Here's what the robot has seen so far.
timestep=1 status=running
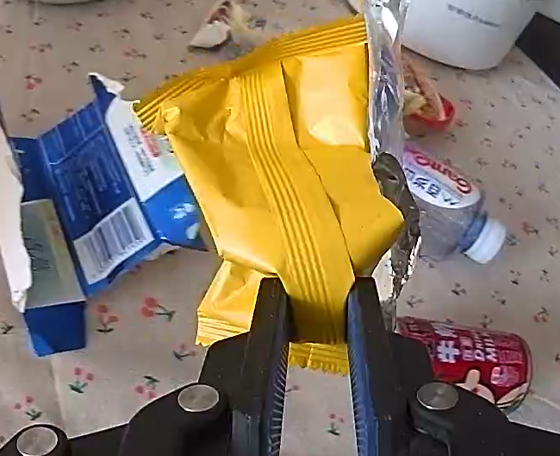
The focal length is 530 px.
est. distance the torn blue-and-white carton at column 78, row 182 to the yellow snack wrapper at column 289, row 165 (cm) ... 20.8
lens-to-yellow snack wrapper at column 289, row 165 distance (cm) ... 12.8
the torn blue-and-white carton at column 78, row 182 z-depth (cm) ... 29.7
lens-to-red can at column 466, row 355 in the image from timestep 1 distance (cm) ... 26.0
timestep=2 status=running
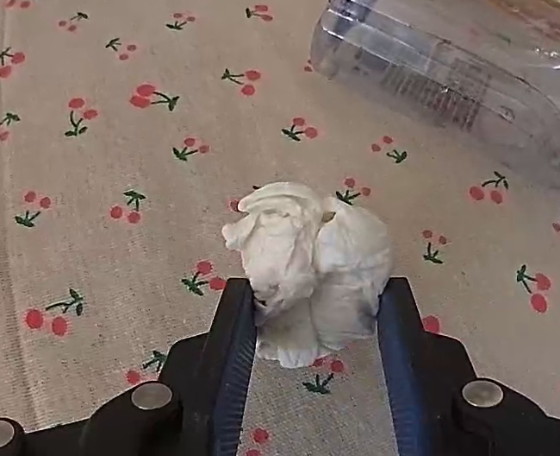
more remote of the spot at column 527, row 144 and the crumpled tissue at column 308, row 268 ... spot at column 527, row 144
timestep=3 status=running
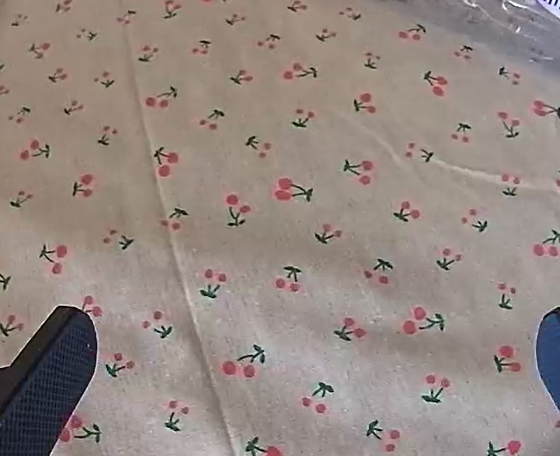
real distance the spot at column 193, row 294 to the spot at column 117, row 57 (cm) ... 15.6
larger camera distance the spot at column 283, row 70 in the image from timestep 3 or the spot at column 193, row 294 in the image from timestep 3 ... spot at column 283, row 70 in the image from timestep 3
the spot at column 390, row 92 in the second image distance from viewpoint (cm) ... 18.9
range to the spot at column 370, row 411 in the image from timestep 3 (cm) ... 20.7
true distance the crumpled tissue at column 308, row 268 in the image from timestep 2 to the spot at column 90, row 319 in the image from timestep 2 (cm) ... 7.0
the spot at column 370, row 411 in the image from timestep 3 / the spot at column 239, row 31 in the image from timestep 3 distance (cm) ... 22.3
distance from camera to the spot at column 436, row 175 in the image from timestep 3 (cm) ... 25.5
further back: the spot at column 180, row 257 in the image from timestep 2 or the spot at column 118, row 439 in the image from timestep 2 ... spot at column 180, row 257 in the image from timestep 2
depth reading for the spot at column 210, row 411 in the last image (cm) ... 20.7
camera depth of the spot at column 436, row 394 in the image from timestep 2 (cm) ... 8.1
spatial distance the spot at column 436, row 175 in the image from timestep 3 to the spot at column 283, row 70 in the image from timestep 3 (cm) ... 10.3
